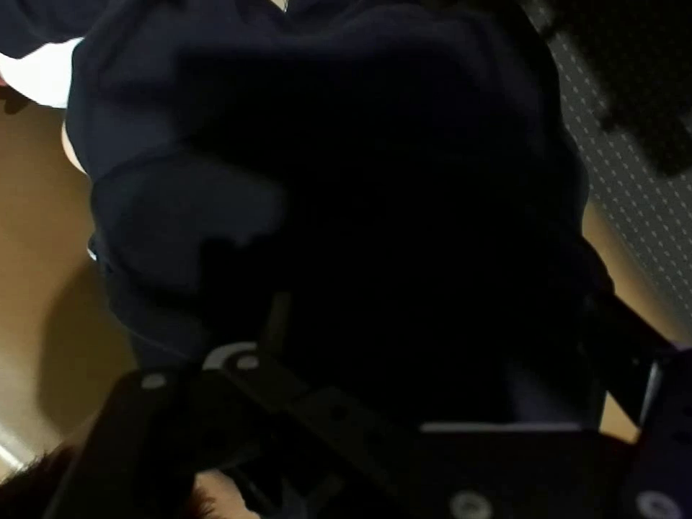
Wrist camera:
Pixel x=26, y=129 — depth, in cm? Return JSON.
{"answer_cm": 71.3}
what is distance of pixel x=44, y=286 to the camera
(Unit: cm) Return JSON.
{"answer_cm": 67.9}
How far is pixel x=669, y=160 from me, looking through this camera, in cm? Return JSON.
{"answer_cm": 115.7}
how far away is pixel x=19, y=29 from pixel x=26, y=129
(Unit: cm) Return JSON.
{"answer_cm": 24.4}
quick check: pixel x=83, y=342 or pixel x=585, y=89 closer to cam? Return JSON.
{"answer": "pixel x=83, y=342"}
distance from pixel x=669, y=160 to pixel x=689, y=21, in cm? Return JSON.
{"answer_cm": 27.8}
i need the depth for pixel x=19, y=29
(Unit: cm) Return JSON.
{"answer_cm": 50.5}
